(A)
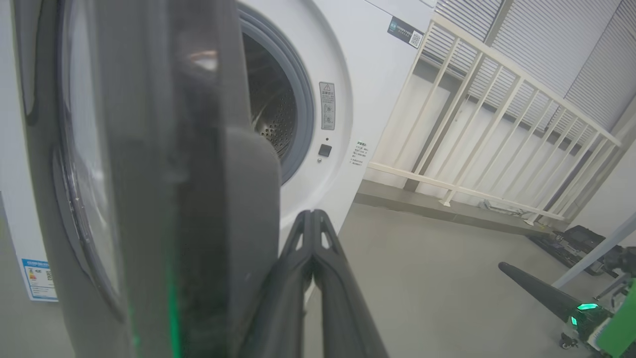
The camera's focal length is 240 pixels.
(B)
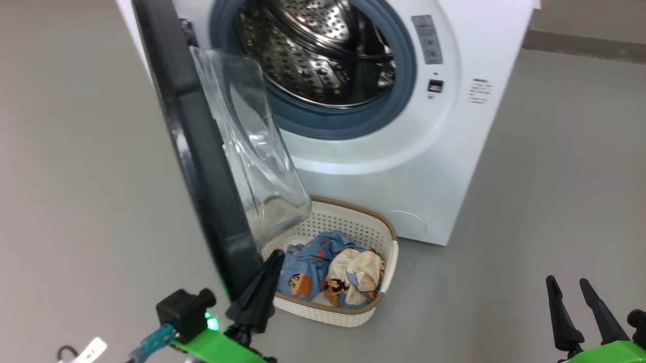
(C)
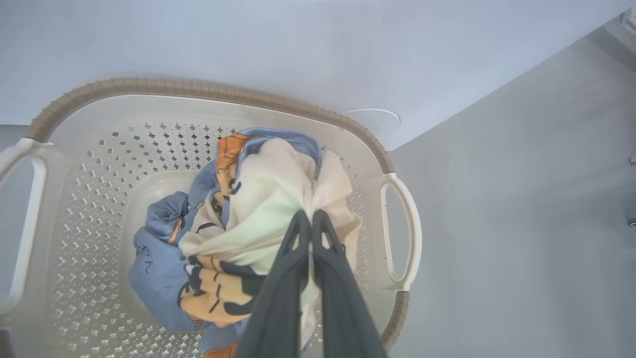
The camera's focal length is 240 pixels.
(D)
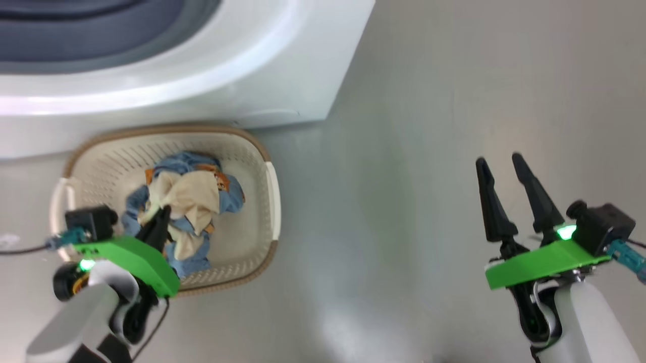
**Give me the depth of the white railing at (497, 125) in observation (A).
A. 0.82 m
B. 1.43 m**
B

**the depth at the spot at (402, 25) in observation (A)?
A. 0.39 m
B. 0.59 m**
A

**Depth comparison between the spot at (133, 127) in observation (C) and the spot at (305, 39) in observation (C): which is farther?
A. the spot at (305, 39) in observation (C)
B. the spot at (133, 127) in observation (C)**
B

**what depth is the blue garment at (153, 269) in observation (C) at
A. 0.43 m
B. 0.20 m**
B

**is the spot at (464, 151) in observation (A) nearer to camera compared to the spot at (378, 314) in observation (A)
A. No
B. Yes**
A

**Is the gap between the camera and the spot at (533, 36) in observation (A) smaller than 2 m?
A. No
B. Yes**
B

